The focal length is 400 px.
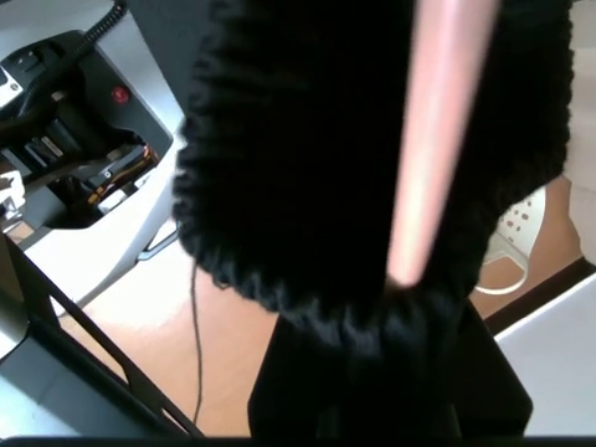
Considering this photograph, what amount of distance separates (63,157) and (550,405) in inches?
52.03

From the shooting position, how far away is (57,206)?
979 mm

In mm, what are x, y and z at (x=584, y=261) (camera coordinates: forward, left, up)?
(1268, -978, -130)

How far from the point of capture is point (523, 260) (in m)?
0.919

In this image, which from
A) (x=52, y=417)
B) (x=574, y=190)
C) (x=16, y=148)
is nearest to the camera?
(x=52, y=417)

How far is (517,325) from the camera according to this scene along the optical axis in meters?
1.235

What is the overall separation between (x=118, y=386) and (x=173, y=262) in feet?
3.093

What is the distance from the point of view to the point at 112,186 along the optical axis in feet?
3.155

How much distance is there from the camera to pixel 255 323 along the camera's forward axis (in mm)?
1278

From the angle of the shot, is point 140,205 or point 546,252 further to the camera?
point 546,252

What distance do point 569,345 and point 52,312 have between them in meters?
1.299

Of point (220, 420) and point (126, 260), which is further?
point (220, 420)

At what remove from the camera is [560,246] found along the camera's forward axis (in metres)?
1.268

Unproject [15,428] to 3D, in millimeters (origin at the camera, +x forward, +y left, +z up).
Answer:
(254, 172, -126)

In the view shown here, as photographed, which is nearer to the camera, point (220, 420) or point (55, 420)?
point (55, 420)

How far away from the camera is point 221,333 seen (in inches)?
50.18

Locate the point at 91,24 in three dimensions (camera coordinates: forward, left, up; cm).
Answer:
(77.7, 38.8, 37.6)

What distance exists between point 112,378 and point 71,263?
29.15 inches

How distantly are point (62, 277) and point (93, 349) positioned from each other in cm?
73.6

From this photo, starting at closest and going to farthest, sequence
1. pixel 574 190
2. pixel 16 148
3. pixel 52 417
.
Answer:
pixel 52 417, pixel 16 148, pixel 574 190

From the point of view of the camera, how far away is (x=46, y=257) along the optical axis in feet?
2.944

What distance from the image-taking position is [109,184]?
3.187ft

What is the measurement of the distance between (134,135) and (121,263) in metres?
0.286
